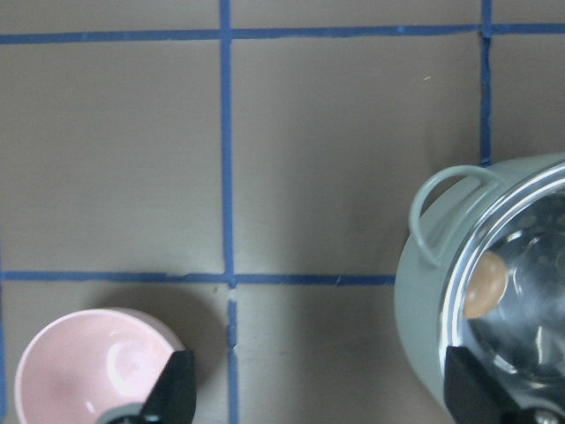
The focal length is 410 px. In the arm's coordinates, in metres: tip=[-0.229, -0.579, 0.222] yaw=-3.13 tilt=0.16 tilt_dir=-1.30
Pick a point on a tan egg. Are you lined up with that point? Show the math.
Tan egg: at (489, 278)
Going straight down, the gripper lands at: (310, 283)
Error right in the image ~ 0.135 m
Error up in the image ~ 0.011 m
Image right, in the arm's axes = (cos(yaw), sin(yaw)) = (cos(-3.13), sin(-3.13)) = (-1.000, -0.012)
Image up, in the arm's axes = (-sin(yaw), cos(yaw)) = (0.012, -1.000)
Move = error right * image right + error up * image up = 0.135 * (-1.000, -0.012) + 0.011 * (0.012, -1.000) = (-0.135, -0.013) m
Goal = tip + move = (-0.229, -0.579) + (-0.135, -0.013) = (-0.364, -0.592) m
Length of the move = sqrt((-0.135)**2 + (-0.013)**2) = 0.136 m
Lined up (within 0.02 m)? 0.136 >= 0.02, so no
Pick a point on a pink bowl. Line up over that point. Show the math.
Pink bowl: at (97, 361)
Going straight down, the gripper lands at: (310, 283)
Error right in the image ~ -0.207 m
Error up in the image ~ -0.071 m
Image right, in the arm's axes = (cos(yaw), sin(yaw)) = (cos(-3.13), sin(-3.13)) = (-1.000, -0.012)
Image up, in the arm's axes = (-sin(yaw), cos(yaw)) = (0.012, -1.000)
Move = error right * image right + error up * image up = -0.207 * (-1.000, -0.012) + (-0.071) * (0.012, -1.000) = (0.206, 0.073) m
Goal = tip + move = (-0.229, -0.579) + (0.206, 0.073) = (-0.023, -0.506) m
Length of the move = sqrt(0.206**2 + 0.073**2) = 0.219 m
Lined up before the move (within 0.02 m)? 0.219 >= 0.02, so no
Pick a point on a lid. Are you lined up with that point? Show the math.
Lid: at (503, 311)
Going straight down, the gripper lands at: (310, 283)
Error right in the image ~ 0.162 m
Error up in the image ~ -0.021 m
Image right, in the arm's axes = (cos(yaw), sin(yaw)) = (cos(-3.13), sin(-3.13)) = (-1.000, -0.012)
Image up, in the arm's axes = (-sin(yaw), cos(yaw)) = (0.012, -1.000)
Move = error right * image right + error up * image up = 0.162 * (-1.000, -0.012) + (-0.021) * (0.012, -1.000) = (-0.162, 0.019) m
Goal = tip + move = (-0.229, -0.579) + (-0.162, 0.019) = (-0.391, -0.560) m
Length of the move = sqrt((-0.162)**2 + 0.019**2) = 0.163 m
Lined up (within 0.02 m)? 0.163 >= 0.02, so no
